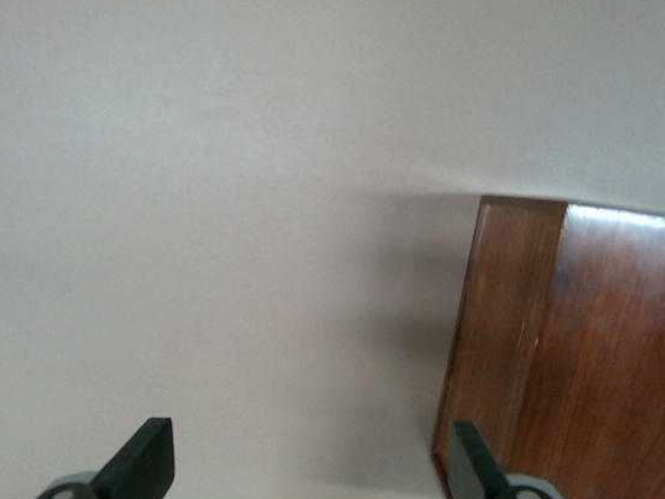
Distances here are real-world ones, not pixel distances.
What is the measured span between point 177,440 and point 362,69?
52.2 cm

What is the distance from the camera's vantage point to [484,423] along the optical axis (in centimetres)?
44.5

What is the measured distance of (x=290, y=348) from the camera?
592 mm

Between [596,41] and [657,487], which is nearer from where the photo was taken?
[657,487]

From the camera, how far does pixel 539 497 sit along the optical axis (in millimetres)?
103

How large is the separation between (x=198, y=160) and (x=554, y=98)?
427 millimetres

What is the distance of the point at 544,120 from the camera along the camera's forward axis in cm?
55.6

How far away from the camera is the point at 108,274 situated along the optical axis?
1.906ft

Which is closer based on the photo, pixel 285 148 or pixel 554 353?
pixel 554 353

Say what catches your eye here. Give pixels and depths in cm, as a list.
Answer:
- box [578, 359]: 37.2 cm

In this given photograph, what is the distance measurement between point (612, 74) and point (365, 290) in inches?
15.26

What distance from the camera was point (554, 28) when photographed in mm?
543

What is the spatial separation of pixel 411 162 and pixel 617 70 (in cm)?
26.3

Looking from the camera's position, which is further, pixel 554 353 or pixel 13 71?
pixel 13 71

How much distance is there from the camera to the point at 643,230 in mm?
359

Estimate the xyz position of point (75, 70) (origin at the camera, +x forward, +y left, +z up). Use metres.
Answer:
(0.550, 0.297, 0.207)

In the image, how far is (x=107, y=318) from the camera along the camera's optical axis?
1.929ft

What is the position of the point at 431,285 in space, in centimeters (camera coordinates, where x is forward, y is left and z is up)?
(58.1, -12.3, -4.5)
